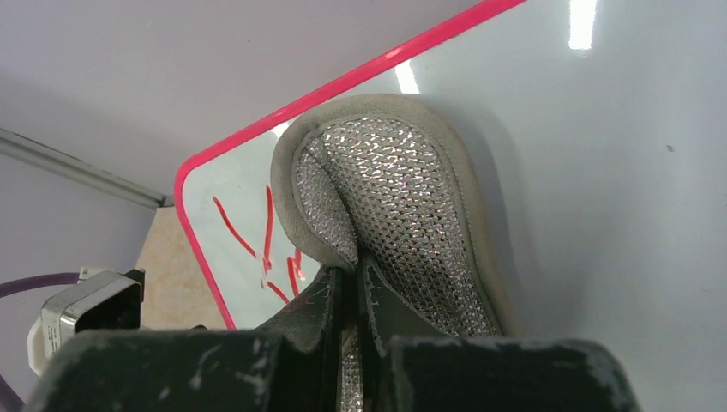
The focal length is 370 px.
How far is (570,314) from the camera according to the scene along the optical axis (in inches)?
5.35

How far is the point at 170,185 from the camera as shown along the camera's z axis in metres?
0.674

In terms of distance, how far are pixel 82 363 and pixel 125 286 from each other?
8.52 inches

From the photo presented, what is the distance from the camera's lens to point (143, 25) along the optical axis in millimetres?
298

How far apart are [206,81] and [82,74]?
0.147 meters

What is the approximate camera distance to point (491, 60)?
0.124 metres

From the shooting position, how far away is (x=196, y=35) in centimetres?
29.9

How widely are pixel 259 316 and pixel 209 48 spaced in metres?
0.242

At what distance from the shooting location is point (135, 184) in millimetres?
704

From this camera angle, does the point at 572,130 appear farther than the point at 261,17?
No

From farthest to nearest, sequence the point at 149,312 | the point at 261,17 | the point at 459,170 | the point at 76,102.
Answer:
1. the point at 149,312
2. the point at 76,102
3. the point at 261,17
4. the point at 459,170

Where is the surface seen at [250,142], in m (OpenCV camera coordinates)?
(-0.048, -0.028, 0.157)

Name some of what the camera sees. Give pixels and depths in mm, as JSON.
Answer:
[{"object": "whiteboard", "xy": [600, 172], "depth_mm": 121}]

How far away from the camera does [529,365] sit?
0.032 metres

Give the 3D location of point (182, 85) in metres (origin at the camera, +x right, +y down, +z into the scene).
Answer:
(-0.181, -0.123, 0.367)

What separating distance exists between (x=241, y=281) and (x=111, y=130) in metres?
0.453

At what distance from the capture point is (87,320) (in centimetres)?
19.4

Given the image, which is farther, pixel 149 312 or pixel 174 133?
pixel 149 312
